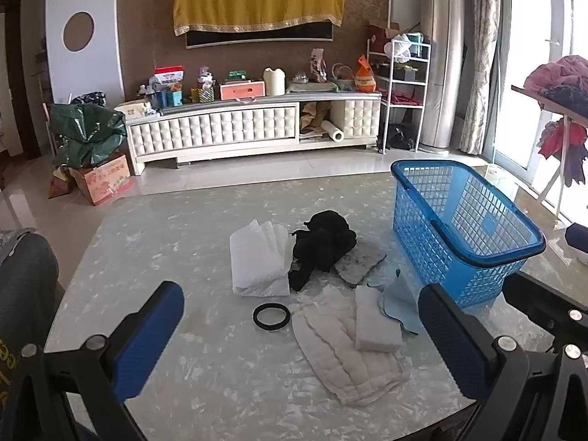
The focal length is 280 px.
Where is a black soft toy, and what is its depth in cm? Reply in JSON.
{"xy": [329, 238], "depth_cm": 43.3}
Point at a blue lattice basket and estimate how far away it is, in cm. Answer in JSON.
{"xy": [454, 205], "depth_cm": 48.7}
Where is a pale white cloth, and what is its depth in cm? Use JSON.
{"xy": [323, 322], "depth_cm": 32.5}
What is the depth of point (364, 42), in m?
1.818
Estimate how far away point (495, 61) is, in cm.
156.8
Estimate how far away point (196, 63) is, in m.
1.668
